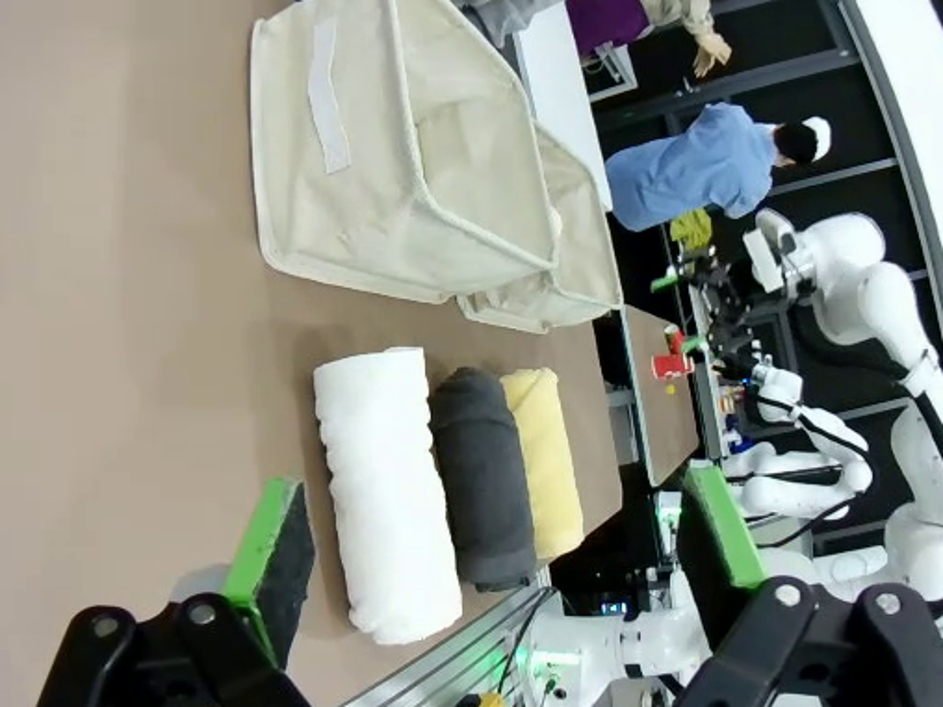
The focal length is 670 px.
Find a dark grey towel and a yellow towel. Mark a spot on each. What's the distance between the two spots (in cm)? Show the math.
Dark grey towel: pixel (476, 437), depth ≈ 59.4 cm
Yellow towel: pixel (533, 399), depth ≈ 73.7 cm
Gap across the image ≈ 6.3 cm
Depth gap = 73.7 - 59.4 = 14.3 cm
Straight-line distance = √(gap across the image² + depth gap²) = √(6.3² + 14.3²) = 15.6 cm
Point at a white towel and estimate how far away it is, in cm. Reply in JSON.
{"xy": [372, 396], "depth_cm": 45.7}
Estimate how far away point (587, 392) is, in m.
1.135
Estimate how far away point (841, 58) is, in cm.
395.0
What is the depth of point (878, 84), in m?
3.853
